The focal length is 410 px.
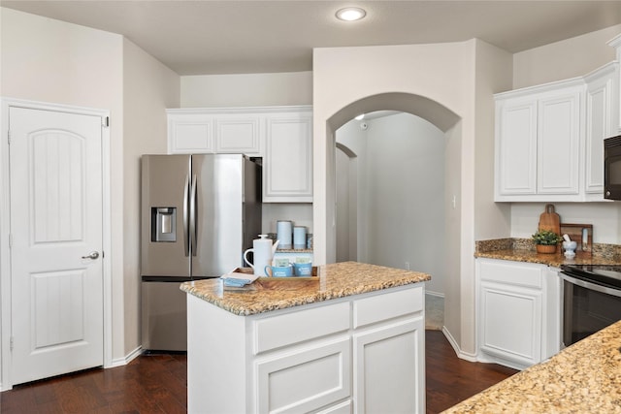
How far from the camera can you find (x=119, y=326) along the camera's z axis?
3486 mm

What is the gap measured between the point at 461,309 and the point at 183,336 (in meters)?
2.48

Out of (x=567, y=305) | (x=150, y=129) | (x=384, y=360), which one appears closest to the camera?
(x=384, y=360)

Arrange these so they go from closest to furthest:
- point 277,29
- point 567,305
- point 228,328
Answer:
point 228,328 < point 567,305 < point 277,29

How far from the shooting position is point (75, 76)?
3.32m

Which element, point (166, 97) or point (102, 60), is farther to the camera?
point (166, 97)

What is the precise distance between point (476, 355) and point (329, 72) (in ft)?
9.18

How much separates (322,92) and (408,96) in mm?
775

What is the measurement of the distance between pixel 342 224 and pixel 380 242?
78cm

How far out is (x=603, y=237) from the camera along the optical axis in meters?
3.40

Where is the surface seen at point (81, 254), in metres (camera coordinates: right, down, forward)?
(-1.84, 0.38, 3.29)

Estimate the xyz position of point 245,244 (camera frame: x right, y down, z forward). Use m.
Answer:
(-0.59, 0.34, 3.69)

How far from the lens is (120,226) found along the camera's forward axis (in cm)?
349

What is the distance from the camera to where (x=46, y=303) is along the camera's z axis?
3133mm

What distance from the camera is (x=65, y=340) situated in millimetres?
3219

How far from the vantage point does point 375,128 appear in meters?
6.70

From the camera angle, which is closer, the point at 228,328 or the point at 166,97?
the point at 228,328

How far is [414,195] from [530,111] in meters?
2.71

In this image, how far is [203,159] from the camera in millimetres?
3623

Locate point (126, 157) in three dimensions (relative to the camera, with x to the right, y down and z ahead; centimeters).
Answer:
(-160, -43, 357)

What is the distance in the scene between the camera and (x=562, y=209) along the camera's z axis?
144 inches

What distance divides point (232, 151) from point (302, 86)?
42.8 inches

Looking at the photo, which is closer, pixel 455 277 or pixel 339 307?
pixel 339 307
